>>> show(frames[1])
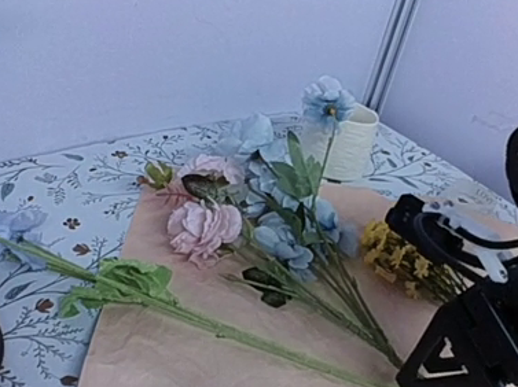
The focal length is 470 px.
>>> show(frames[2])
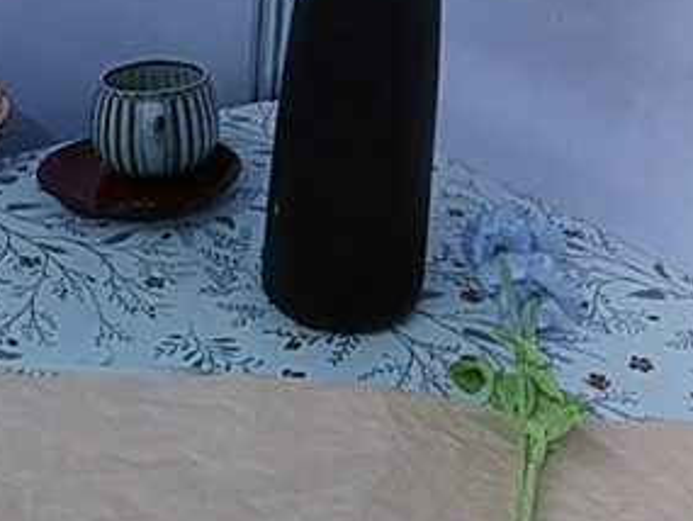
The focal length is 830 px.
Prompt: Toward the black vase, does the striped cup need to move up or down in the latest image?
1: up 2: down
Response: 2

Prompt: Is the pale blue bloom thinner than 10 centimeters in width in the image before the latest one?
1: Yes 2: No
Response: 1

